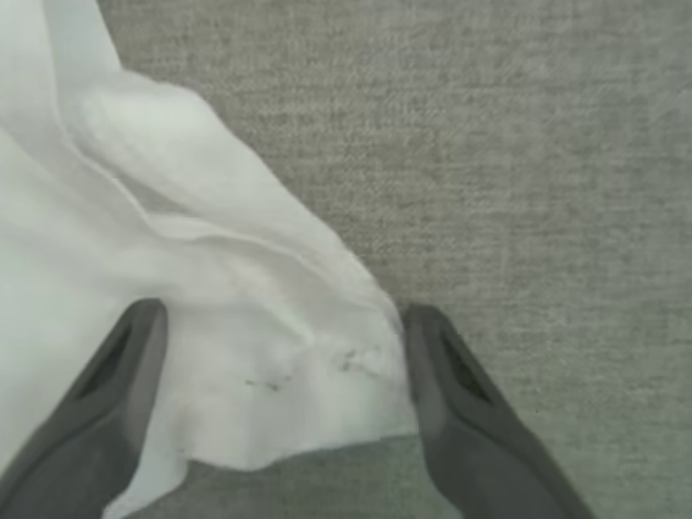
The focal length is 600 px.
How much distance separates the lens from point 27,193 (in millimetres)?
91

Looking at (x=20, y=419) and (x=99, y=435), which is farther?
(x=20, y=419)

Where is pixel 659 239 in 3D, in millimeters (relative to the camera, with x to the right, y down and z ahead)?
(51, -3, 105)

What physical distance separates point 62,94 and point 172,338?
0.143 ft

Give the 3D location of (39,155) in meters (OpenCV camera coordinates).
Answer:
(-0.049, -0.017, 0.091)

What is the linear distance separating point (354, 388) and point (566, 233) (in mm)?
43

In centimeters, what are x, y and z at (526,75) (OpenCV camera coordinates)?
(2.9, -3.0, 10.3)

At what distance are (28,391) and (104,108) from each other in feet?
0.163

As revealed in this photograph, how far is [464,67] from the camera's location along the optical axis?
0.102m

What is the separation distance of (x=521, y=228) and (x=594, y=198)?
0.042 ft

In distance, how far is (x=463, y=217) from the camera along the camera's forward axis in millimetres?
103

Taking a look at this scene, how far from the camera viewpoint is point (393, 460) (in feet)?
0.345

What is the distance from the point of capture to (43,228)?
92 millimetres

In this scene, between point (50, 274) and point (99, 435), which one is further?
point (50, 274)

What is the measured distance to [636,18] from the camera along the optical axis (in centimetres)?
10.4

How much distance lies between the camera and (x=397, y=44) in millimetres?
102

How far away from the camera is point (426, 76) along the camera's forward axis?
0.102m

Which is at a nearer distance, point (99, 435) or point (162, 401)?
point (99, 435)

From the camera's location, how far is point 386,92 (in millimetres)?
102
